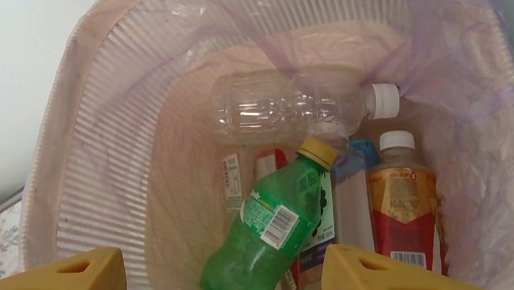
Q: Which direction, right or left, would you tug the white cap near column 385, row 101 to get it farther from the middle of the image?
A: Right.
Q: From the viewpoint of someone standing in front of the camera but facing away from the lens, on which side, right or left, does the red-labelled bottle near column 403, row 214 sit relative to the yellow cap near column 318, row 152?
A: Right.
Q: The red-labelled bottle near column 403, row 214 would end up on which side, right or left, if the picture were turned through 180°?
A: Left.
Q: If the camera had to face away from the white cap near column 385, row 101, which way would it rotate, left or right?
A: Left.
